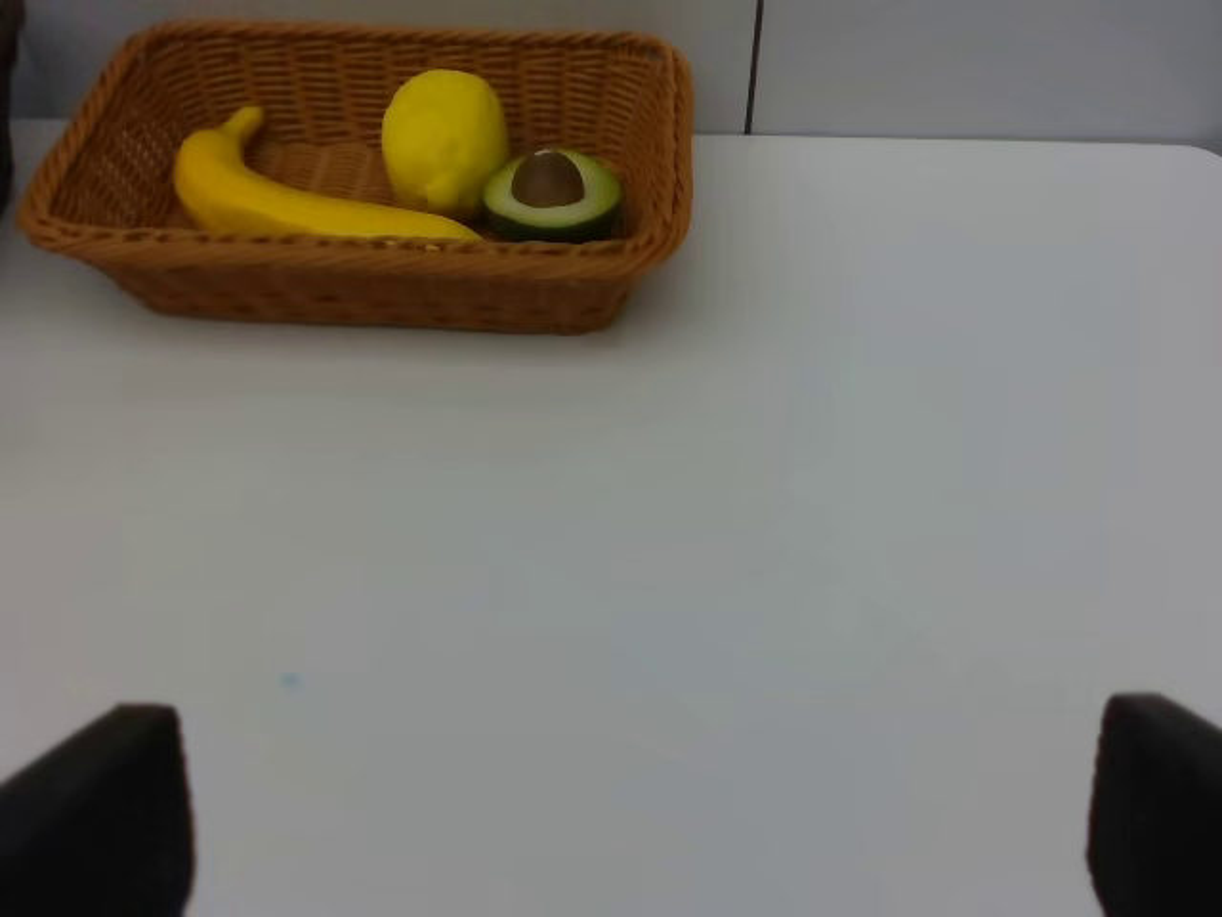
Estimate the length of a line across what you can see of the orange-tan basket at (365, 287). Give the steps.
Physical size ≈ 29.8 cm
Edges: (38, 167), (693, 186)
Size in the image = sqrt((693 - 38)^2 + (186 - 167)^2) = 655 px
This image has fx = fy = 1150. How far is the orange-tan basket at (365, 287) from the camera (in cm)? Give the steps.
Depth = focal length * physical size / size in the image = 1150 * 29.8 / 655 = 52.3 cm
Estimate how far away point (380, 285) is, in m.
0.51
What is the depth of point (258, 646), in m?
0.43
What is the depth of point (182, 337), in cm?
55.0
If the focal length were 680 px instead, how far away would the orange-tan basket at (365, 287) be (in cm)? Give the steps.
Depth = focal length * physical size / size in the image = 680 * 29.8 / 655 = 30.9 cm
